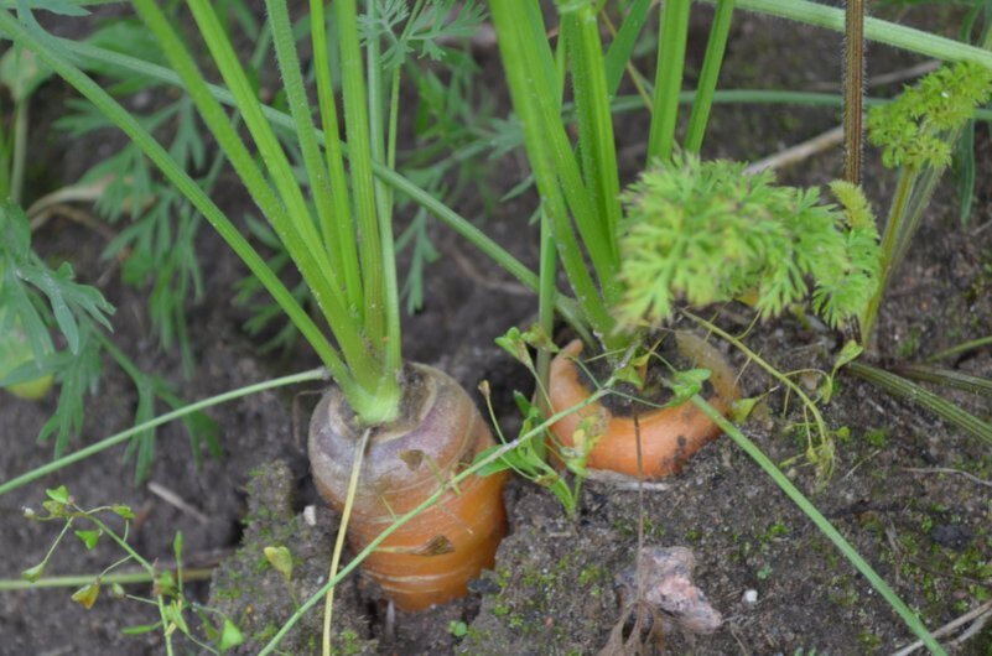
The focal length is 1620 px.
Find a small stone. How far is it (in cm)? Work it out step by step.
Location: (670, 588)
Opposite edges: (635, 562), (717, 628)
Size in the image = √((717 - 635)² + (628 - 562)²) = 105 px
Physical size ≈ 2.2 cm
Distance from the camera = focal length × physical size / size in the image = 1620 × 2.2 / 105 = 33.9 cm
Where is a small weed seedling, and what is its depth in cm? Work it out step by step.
Location: (114, 579)
Opposite edges: (25, 510), (235, 646)
Size in the image = √((235 - 25)² + (646 - 510)²) = 250 px
Physical size ≈ 5.2 cm
Distance from the camera = focal length × physical size / size in the image = 1620 × 5.2 / 250 = 33.7 cm
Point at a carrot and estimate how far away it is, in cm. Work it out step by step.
Location: (409, 483)
Opposite edges: (406, 371), (451, 597)
Size in the image = √((451 - 406)² + (597 - 371)²) = 230 px
Physical size ≈ 5.0 cm
Distance from the camera = focal length × physical size / size in the image = 1620 × 5.0 / 230 = 35.2 cm
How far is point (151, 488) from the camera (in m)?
0.432
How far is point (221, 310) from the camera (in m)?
0.461
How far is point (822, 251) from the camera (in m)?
0.290
